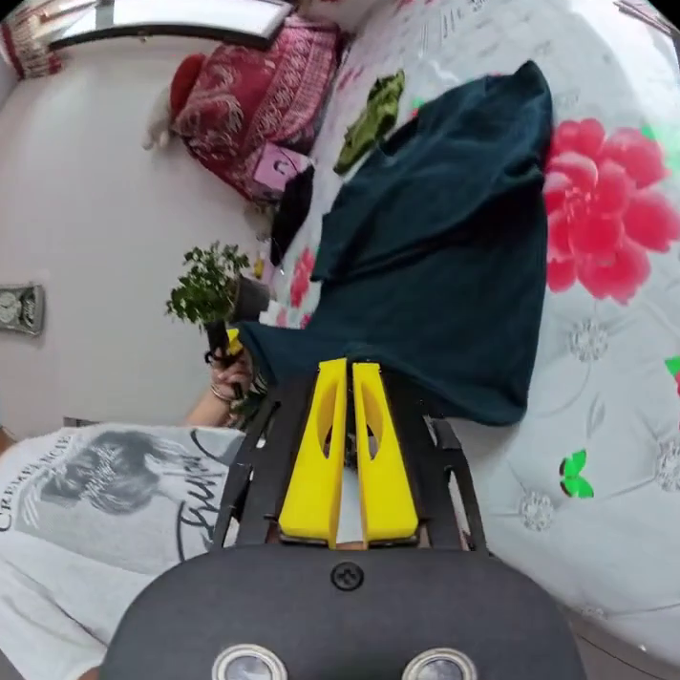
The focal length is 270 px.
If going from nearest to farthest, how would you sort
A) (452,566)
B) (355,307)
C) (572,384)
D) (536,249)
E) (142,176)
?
(452,566) < (572,384) < (536,249) < (355,307) < (142,176)

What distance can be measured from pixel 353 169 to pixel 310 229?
263 mm

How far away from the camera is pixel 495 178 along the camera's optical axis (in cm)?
24.2

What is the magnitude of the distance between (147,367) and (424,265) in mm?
1555

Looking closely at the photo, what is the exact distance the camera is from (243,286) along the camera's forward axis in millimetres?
1008

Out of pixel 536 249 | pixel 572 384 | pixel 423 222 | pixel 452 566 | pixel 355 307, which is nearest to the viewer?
pixel 452 566

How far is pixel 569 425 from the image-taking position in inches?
5.88

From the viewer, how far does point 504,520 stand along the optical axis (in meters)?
0.167

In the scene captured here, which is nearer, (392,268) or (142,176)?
(392,268)

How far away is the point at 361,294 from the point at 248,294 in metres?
0.679

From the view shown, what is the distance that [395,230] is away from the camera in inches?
16.20

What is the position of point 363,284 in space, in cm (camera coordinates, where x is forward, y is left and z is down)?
(47.7, -4.2, -10.1)

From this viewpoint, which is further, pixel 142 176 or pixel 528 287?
pixel 142 176

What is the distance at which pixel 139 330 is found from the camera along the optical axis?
125.6 cm

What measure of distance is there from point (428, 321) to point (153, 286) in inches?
59.52

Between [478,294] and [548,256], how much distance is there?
85mm

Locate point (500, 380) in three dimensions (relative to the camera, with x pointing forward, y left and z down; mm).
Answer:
(216, -146, 34)

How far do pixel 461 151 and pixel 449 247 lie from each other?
148 millimetres

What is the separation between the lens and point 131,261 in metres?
1.192

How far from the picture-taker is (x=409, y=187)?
15.55 inches

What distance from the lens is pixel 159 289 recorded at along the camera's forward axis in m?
1.285

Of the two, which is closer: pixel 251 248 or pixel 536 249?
pixel 536 249

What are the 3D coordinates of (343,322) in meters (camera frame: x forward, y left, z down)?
(0.510, -0.006, -0.034)
